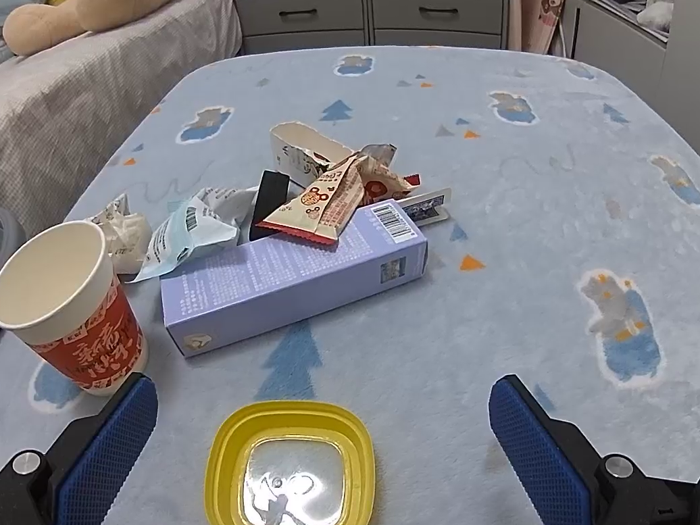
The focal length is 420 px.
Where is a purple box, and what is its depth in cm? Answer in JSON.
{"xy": [290, 282], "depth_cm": 21.3}
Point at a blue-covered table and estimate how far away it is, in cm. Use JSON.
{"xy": [561, 228], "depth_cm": 26.7}
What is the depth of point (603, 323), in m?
0.207
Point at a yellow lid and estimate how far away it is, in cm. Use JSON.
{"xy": [290, 478], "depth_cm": 16.9}
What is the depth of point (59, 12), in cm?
86.7
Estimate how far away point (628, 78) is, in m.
0.723
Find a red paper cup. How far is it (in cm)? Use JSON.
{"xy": [67, 303], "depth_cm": 15.2}
